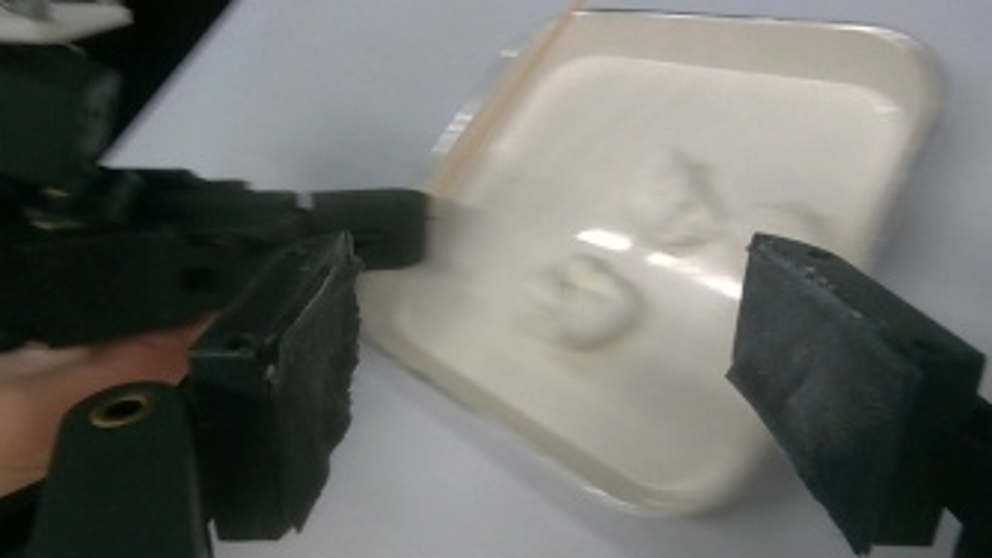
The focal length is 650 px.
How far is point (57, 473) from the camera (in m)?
0.058
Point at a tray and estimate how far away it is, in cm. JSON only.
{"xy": [684, 476], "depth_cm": 16.2}
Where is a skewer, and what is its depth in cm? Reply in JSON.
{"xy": [553, 31], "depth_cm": 25.6}
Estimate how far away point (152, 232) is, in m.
0.167
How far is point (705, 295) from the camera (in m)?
0.184
